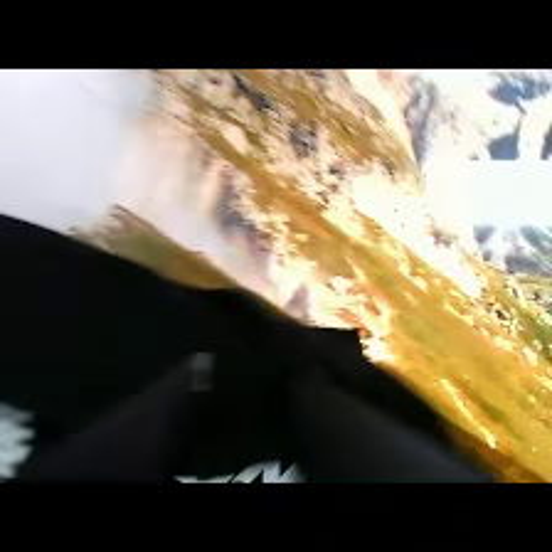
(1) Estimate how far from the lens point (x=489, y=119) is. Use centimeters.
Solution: That's 46.5cm.
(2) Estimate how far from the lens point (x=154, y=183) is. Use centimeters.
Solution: That's 58.5cm.
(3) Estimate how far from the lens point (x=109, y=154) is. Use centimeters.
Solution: That's 61.9cm.
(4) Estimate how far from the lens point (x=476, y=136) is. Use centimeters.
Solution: That's 46.6cm.
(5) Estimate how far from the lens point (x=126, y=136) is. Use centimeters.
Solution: That's 61.7cm.
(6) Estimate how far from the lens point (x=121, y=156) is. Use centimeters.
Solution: That's 61.2cm.
